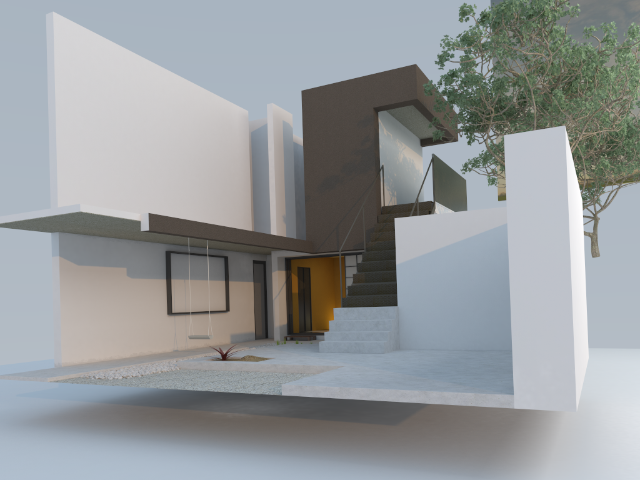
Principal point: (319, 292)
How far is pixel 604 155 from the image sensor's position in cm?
1537

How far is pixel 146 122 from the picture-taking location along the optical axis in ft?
35.5

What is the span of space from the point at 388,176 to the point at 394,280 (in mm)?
3464

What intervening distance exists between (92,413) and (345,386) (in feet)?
16.1

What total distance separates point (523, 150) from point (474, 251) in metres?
4.25

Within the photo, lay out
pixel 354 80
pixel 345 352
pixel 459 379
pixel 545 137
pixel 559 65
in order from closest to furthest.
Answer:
pixel 545 137 → pixel 459 379 → pixel 345 352 → pixel 559 65 → pixel 354 80

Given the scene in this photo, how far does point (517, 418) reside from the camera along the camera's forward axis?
23.7 feet

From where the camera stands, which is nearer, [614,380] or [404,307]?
[404,307]

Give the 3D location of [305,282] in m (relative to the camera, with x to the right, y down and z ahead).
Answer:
(-0.39, -0.27, 14.66)

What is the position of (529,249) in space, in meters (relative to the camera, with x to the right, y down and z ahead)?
(1.78, -0.36, 4.69)

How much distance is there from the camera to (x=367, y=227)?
12.0 meters

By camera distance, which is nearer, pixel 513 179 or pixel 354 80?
pixel 513 179

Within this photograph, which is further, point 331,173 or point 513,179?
point 331,173

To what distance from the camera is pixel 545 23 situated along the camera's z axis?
8.38 meters

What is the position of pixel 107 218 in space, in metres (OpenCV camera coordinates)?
(-3.00, -1.04, 7.77)

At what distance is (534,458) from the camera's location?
543 cm

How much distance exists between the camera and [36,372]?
8250 mm

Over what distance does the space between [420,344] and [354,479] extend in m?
4.55

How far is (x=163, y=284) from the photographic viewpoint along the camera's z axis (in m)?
11.1

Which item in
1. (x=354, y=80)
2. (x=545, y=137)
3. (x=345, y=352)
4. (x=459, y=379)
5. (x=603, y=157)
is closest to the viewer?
(x=545, y=137)

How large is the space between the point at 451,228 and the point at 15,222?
21.7 feet

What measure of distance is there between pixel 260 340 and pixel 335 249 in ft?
10.1

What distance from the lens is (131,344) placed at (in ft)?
33.7
